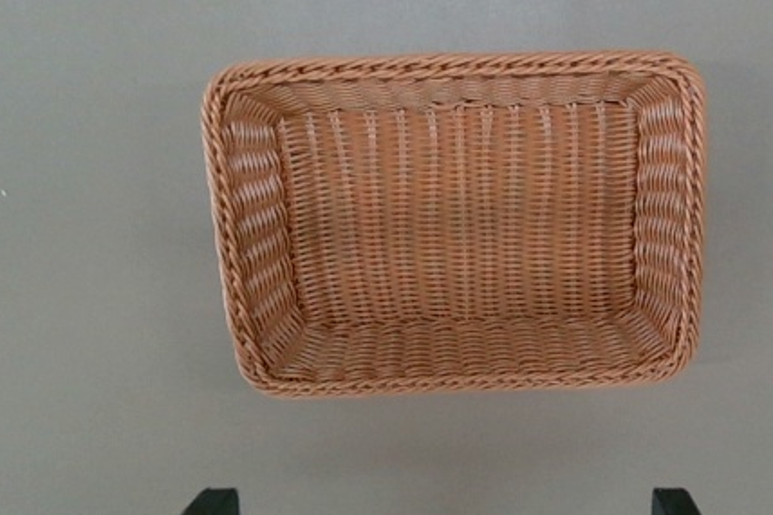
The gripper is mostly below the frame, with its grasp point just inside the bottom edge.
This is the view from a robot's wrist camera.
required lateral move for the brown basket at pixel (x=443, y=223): Left.
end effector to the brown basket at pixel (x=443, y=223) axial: 39.0 centimeters.
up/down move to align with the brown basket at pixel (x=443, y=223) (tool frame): 4.1 centimeters up.
